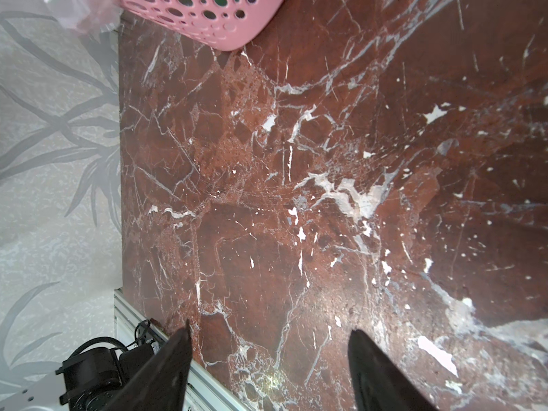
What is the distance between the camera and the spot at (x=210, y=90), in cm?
Around 33.9 cm
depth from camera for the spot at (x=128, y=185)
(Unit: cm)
Around 57.6 cm
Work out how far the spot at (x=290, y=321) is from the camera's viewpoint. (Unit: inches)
Around 9.8 in
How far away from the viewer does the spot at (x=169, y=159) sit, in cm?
Around 42.9 cm
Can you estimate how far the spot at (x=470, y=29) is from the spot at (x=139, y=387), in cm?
Around 24.1 cm
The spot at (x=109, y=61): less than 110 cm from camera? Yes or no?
Yes
